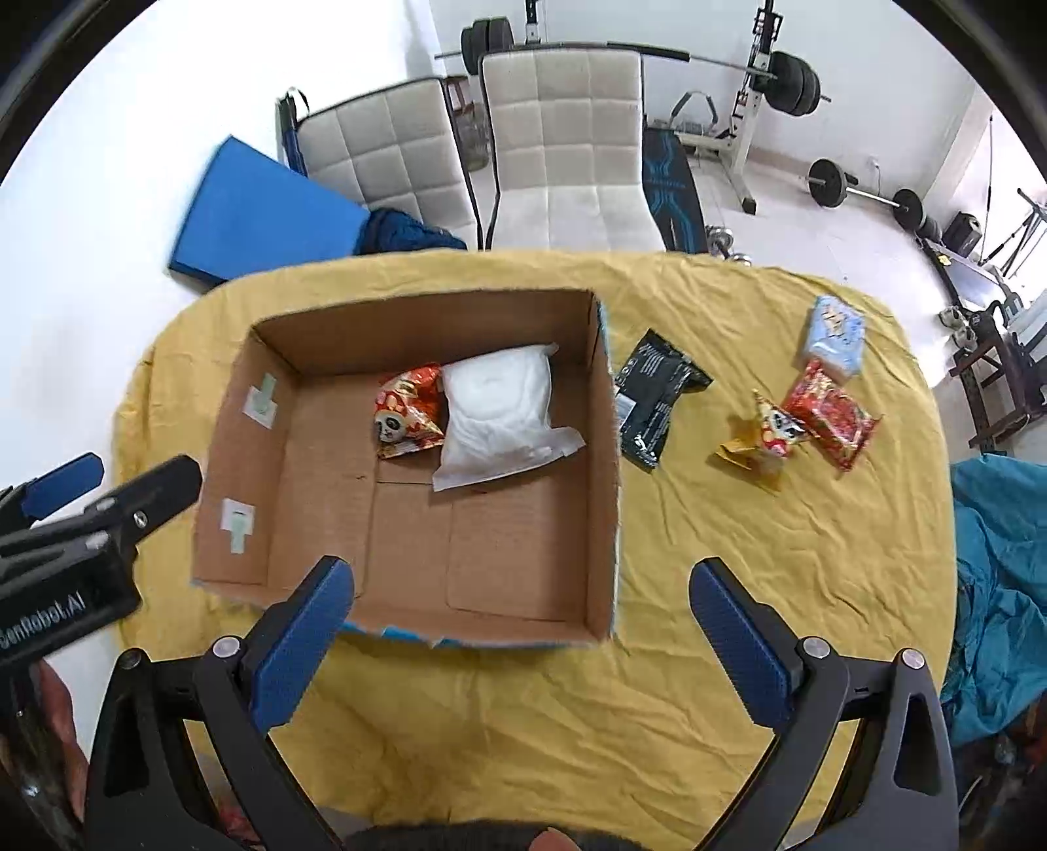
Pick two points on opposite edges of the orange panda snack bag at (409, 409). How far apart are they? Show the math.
True size ~ 6.9 cm
Opposite edges: (405, 372), (414, 452)
Size in the image = sqrt((414 - 405)**2 + (452 - 372)**2) = 81 px
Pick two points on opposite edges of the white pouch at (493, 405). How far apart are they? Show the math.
True size ~ 9.9 cm
Opposite edges: (480, 355), (511, 474)
Size in the image = sqrt((511 - 480)**2 + (474 - 355)**2) = 123 px
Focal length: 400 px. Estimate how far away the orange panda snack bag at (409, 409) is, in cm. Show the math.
Depth = focal length * true size / size in the image = 400 * 6.9 / 81 = 34.1 cm
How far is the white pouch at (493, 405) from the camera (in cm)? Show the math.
Depth = focal length * true size / size in the image = 400 * 9.9 / 123 = 32.2 cm
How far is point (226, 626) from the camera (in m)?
0.31
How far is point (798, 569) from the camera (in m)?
0.29
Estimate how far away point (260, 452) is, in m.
0.34
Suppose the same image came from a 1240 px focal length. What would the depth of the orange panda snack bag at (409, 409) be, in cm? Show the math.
Depth = focal length * true size / size in the image = 1240 * 6.9 / 81 = 105.6 cm
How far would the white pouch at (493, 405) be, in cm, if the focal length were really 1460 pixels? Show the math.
Depth = focal length * true size / size in the image = 1460 * 9.9 / 123 = 117.5 cm
